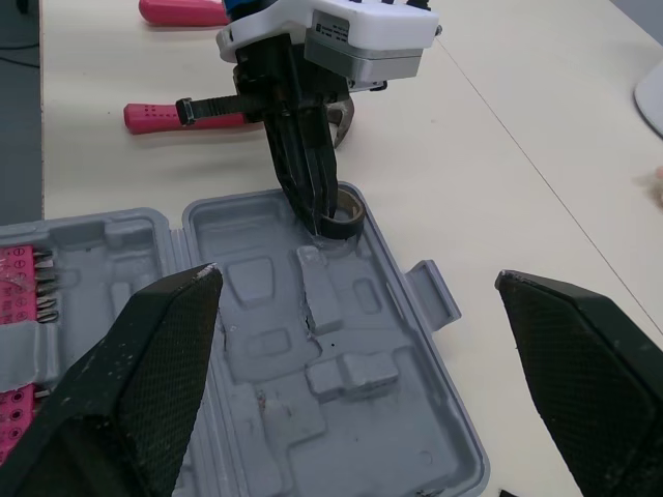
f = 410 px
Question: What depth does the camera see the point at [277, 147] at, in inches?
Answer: 9.2 in.

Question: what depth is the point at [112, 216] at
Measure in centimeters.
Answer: 23.0 cm.

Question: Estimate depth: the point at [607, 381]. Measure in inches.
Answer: 2.5 in.

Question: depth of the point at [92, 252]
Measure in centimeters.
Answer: 23.2 cm.

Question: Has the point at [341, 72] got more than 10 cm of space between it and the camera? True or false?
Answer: True.

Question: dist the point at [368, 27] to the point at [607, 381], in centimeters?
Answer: 14.3 cm.

